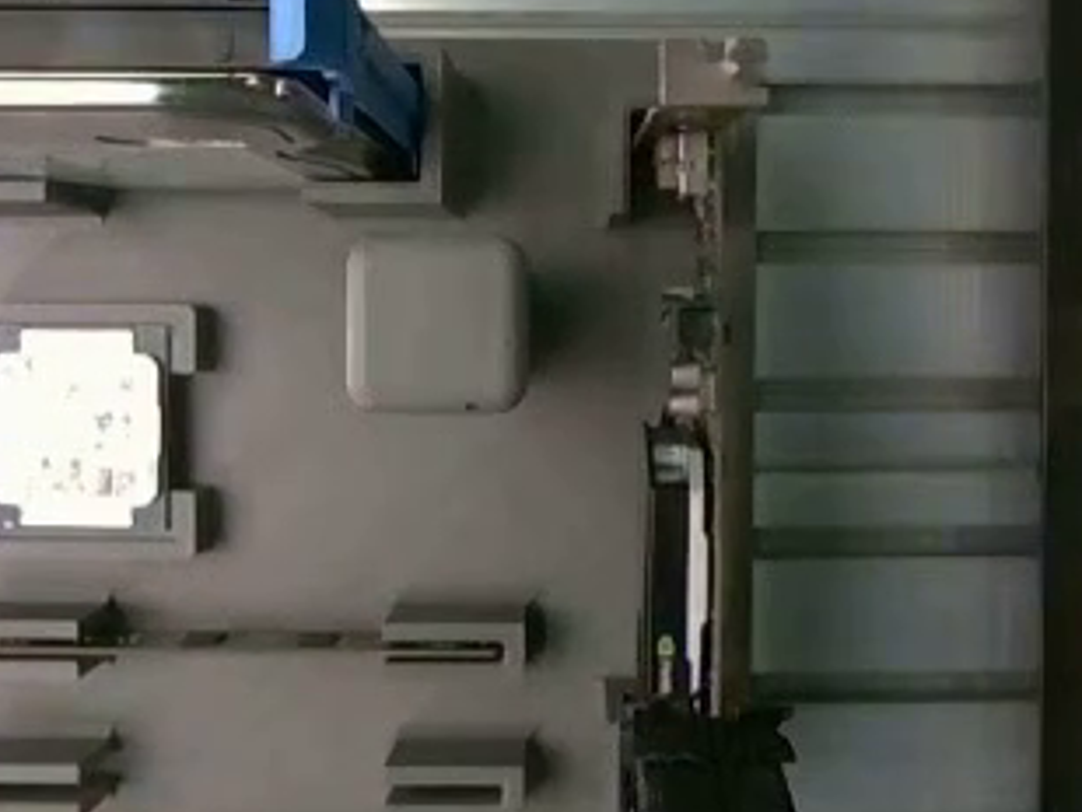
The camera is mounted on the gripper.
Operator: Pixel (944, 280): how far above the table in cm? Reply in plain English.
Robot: It's 0.0 centimetres up.
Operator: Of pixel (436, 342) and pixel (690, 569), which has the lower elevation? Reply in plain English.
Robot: Pixel (690, 569) is lower.
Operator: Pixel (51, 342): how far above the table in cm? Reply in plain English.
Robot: Its height is 2.2 centimetres.
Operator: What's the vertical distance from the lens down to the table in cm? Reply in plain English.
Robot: It's 36.8 centimetres up.
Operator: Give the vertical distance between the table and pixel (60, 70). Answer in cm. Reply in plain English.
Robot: It's 15.4 centimetres up.
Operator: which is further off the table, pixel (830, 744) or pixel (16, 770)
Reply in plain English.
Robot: It's pixel (16, 770).
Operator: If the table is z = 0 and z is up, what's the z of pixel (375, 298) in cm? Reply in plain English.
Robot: It's 14.6 centimetres up.
